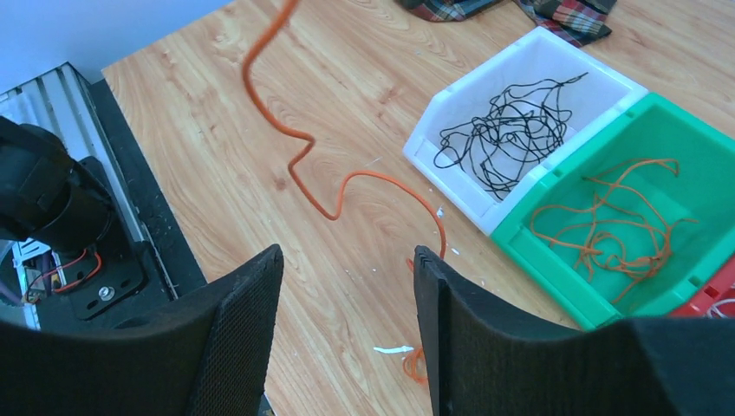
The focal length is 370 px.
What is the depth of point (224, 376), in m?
0.087
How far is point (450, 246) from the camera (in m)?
0.357
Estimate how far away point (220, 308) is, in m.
0.085
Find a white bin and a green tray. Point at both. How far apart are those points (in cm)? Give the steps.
White bin: pixel (539, 58), depth ~ 37.3 cm
Green tray: pixel (657, 132), depth ~ 32.3 cm
Gap across the image ~ 11.6 cm
Depth gap = 37.3 - 32.3 = 5.0 cm
Total distance = sqrt(gap across the image**2 + depth gap**2) = sqrt(11.6**2 + 5.0**2) = 12.6 cm
